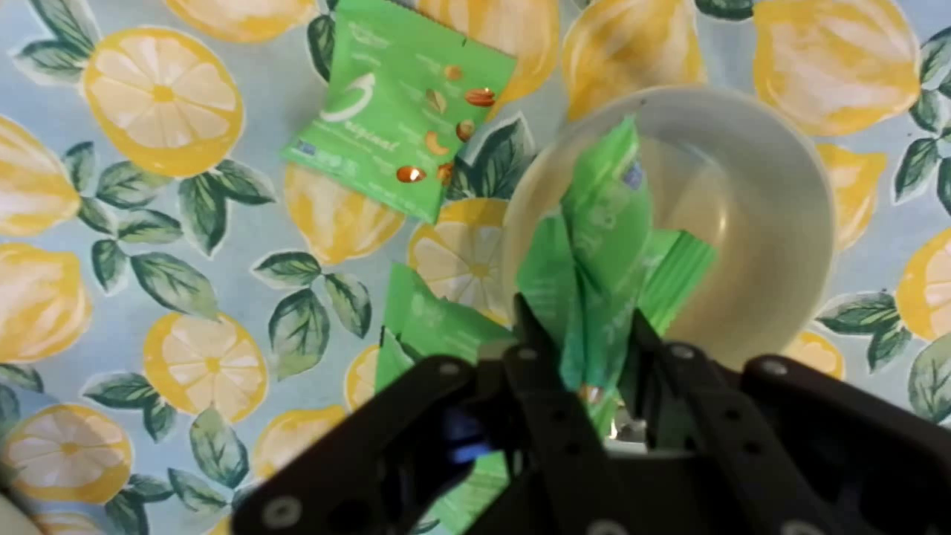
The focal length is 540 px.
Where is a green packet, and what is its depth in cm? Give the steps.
Location: (417, 79)
Opposite edges: (331, 76), (468, 139)
Size in the image = √((468 - 331)² + (139 - 76)²) = 151 px
Real size ≈ 7.3 cm
Distance = focal length · real size / size in the image = 540 · 7.3 / 151 = 26.1 cm
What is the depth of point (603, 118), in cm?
22.4
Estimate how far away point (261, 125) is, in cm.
28.4
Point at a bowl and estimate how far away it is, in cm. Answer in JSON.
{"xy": [738, 180], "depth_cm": 27.1}
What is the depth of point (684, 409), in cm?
10.3
